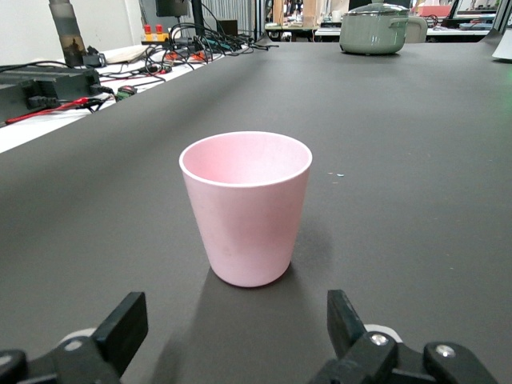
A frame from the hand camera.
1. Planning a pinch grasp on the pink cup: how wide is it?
6.5 centimeters
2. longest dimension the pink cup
10.0 centimeters
